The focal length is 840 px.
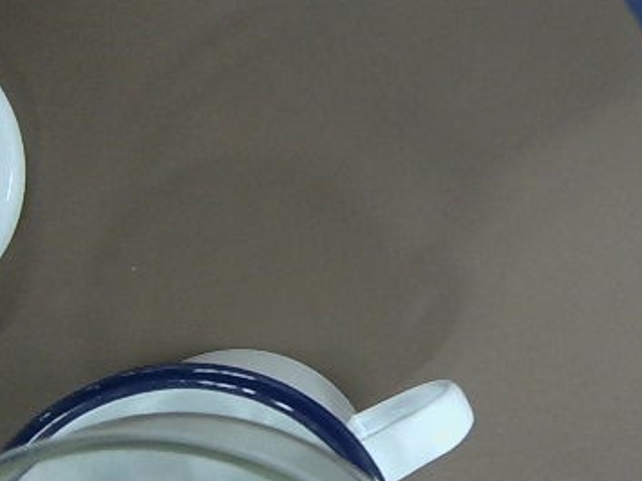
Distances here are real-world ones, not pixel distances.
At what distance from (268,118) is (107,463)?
5.13 inches

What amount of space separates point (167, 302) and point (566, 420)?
0.142 meters

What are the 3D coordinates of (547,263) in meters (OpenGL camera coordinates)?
(0.077, -0.008, -0.281)

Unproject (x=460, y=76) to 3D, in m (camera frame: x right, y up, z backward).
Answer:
(0.048, 0.056, -0.285)

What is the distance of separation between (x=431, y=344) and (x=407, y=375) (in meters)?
0.013

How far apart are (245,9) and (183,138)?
0.048 metres

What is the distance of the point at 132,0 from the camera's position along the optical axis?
294 mm

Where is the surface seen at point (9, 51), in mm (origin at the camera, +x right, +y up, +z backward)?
(-103, 63, -297)

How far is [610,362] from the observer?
27.9 cm

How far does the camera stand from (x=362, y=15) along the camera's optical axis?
28.8 cm

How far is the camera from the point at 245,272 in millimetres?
290

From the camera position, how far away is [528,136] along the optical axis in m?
0.283

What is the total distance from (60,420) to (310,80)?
137mm

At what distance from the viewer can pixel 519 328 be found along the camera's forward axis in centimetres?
28.2

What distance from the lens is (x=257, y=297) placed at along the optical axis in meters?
0.289

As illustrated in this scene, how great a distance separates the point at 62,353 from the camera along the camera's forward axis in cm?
29.5

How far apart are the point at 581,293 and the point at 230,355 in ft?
0.397

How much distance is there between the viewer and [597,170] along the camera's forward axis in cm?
28.0
